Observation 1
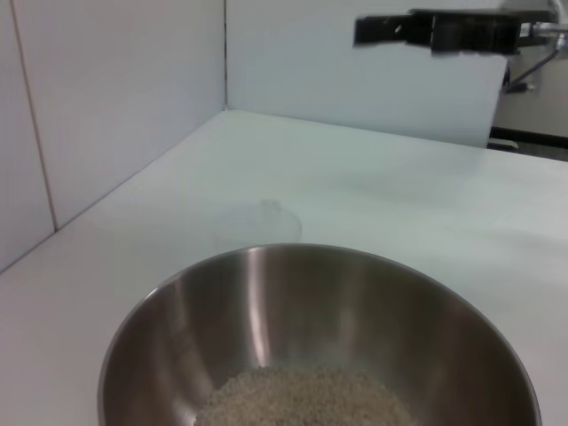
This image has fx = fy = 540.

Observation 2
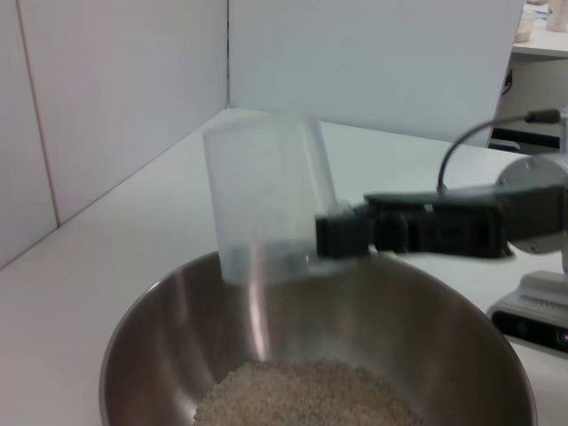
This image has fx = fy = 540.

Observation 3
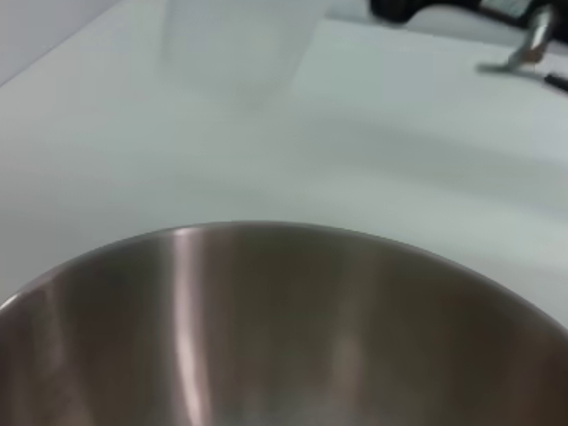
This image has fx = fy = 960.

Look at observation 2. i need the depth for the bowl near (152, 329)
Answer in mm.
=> 322
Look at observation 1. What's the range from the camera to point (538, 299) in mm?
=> 473
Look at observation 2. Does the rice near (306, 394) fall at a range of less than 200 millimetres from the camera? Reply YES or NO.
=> NO
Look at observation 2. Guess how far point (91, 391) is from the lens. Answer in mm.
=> 372
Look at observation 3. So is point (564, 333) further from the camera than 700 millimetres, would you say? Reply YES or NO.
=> NO
